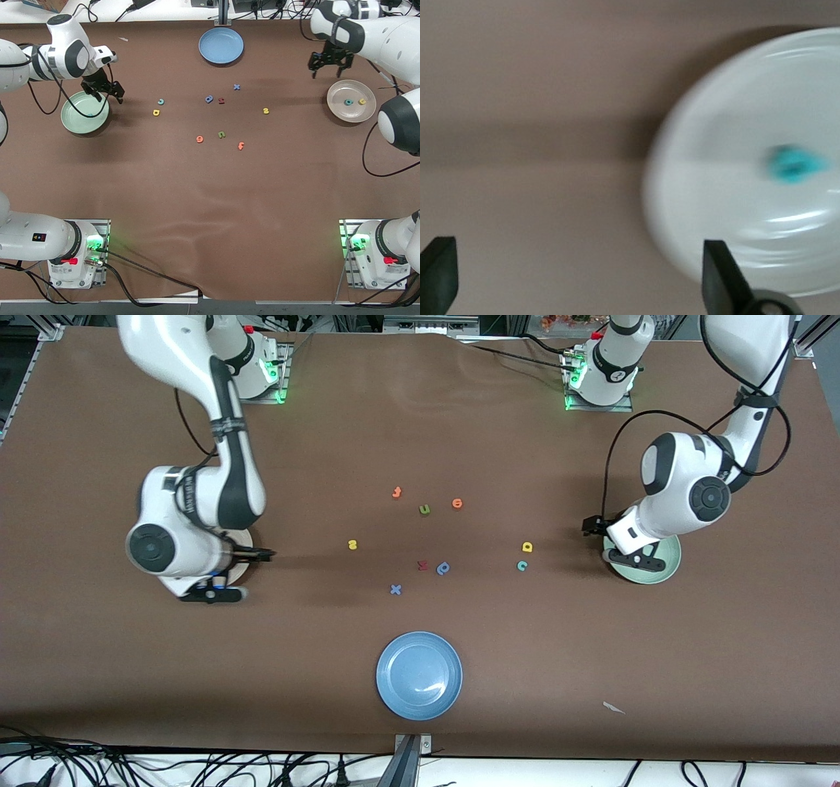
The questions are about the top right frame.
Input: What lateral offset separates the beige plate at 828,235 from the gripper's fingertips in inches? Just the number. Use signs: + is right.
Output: 6.6
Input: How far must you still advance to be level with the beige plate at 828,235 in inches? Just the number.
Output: 5.1
